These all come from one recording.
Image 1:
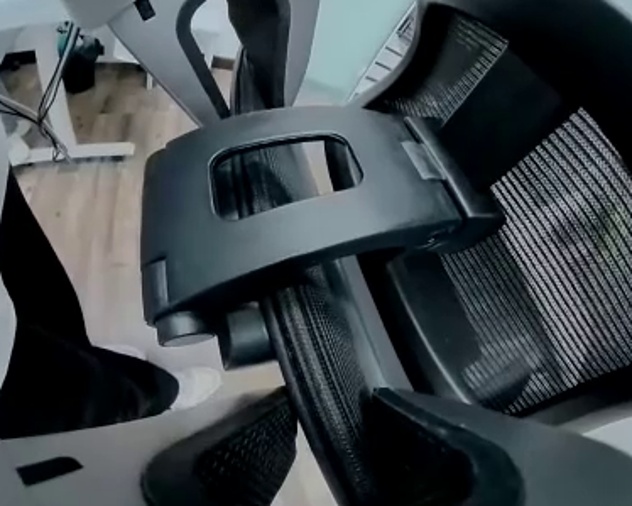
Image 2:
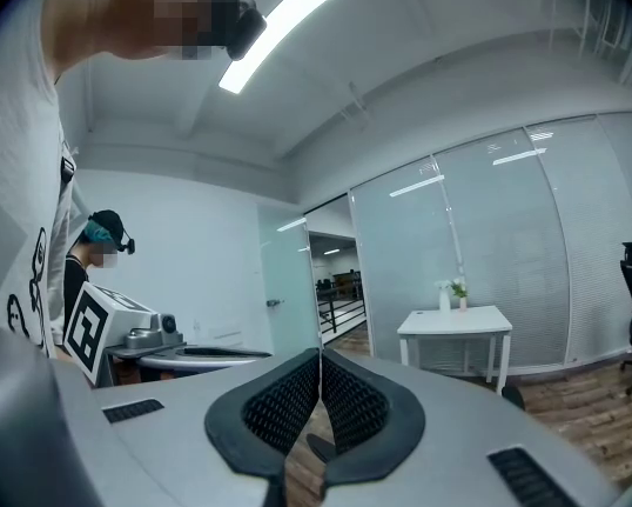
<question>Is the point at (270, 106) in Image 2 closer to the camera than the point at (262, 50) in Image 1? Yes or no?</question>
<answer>no</answer>
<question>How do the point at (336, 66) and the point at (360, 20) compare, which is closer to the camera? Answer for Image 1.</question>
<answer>the point at (360, 20)</answer>
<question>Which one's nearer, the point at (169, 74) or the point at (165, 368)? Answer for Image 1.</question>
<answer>the point at (169, 74)</answer>
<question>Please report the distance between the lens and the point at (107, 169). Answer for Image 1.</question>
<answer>~88.0 cm</answer>
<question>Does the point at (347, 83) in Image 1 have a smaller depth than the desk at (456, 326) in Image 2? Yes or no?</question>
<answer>no</answer>
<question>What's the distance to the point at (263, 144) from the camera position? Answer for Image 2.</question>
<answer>~251.3 cm</answer>
